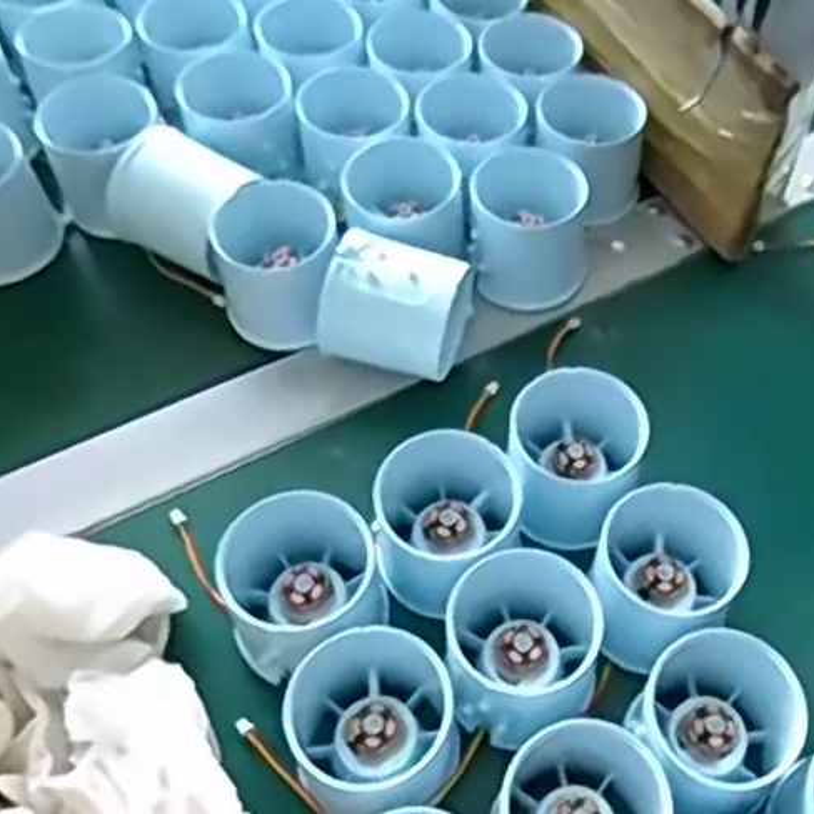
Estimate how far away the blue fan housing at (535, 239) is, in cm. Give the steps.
Edges: (528, 147), (528, 312)
True size ≈ 7.5 cm
Size in the image = 312 − 147 = 165 px
Focal length ≈ 1020 px
Distance from the camera = focal length × true size ÷ size in the image = 1020 × 7.5 ÷ 165 = 46.4 cm
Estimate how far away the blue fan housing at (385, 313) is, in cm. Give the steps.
Edges: (323, 283), (466, 328)
True size ≈ 6.4 cm
Size in the image = √((466 − 323)² + (328 − 283)²) = 150 px
Distance from the camera = focal length × true size ÷ size in the image = 1020 × 6.4 ÷ 150 = 43.5 cm
